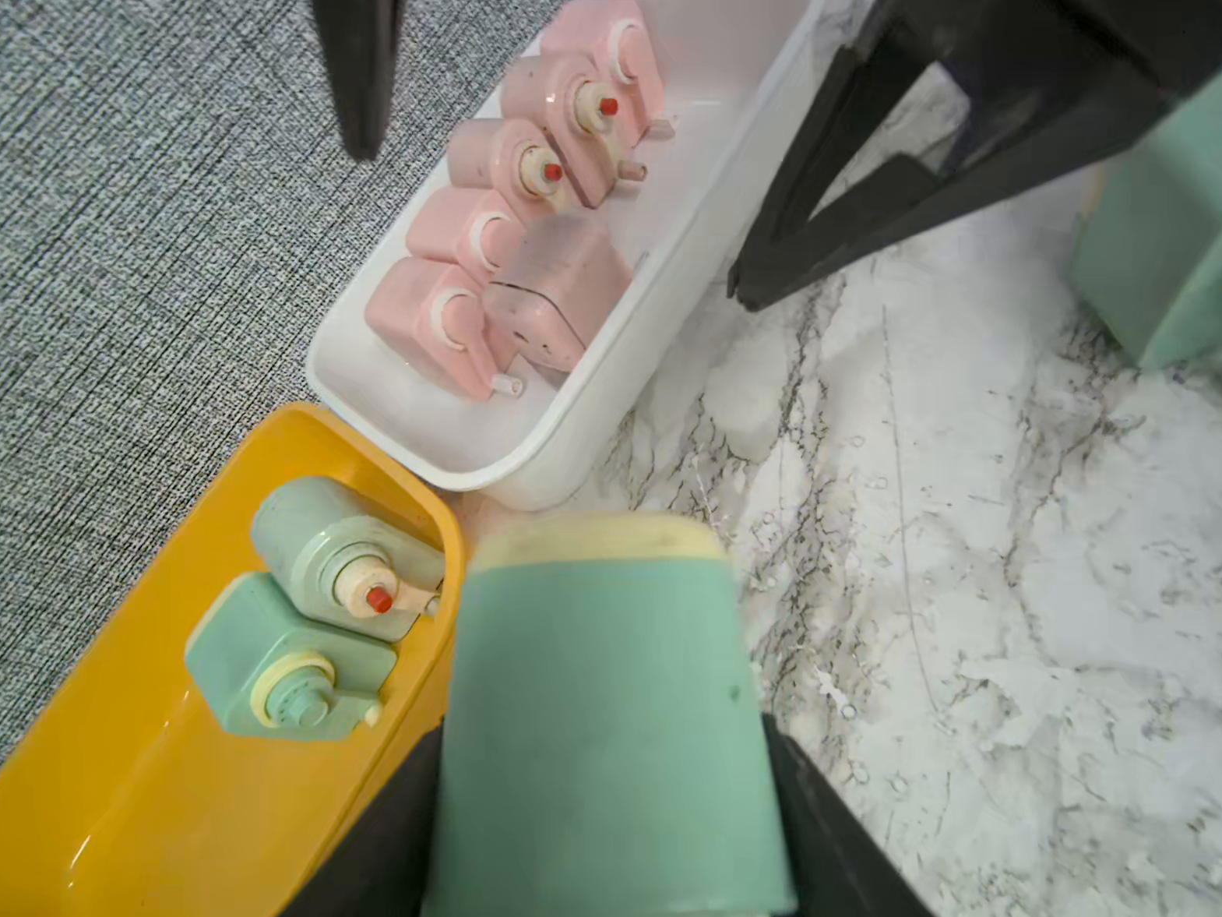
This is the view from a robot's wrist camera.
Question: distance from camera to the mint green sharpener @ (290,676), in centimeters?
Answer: Around 24.1 cm

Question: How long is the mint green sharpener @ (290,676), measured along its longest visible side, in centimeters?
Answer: Around 9.2 cm

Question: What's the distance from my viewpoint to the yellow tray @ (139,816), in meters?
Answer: Around 0.334 m

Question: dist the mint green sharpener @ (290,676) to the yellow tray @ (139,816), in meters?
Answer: Around 0.216 m

